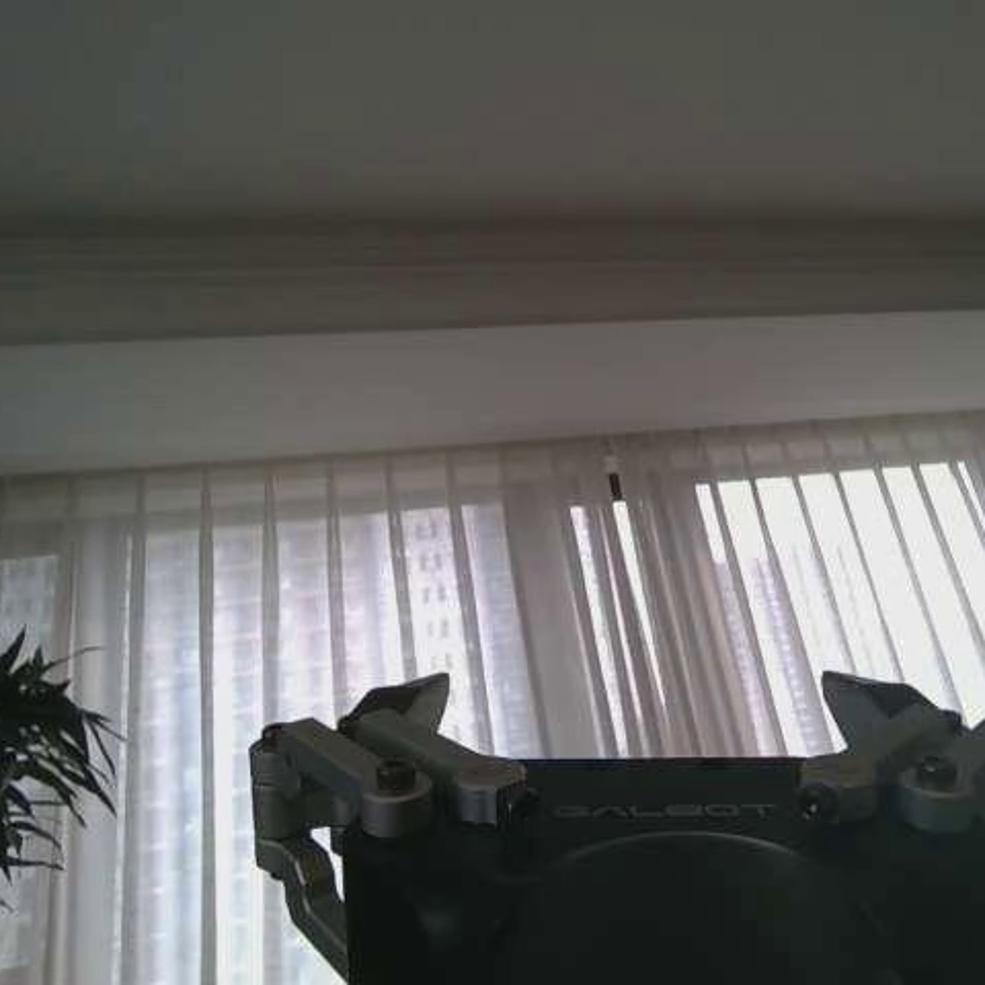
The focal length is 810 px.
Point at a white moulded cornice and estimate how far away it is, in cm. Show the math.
Location: (596, 257)
Endpoints: (592, 222), (593, 321)
Span in the image = sqrt((593 - 592)**2 + (321 - 222)**2) = 99 px
Actual span ~ 25.9 cm
Distance = focal length * actual span / span in the image = 810 * 25.9 / 99 = 211.9 cm
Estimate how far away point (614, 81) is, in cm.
163.6
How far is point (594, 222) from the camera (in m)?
2.04
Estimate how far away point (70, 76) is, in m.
1.42
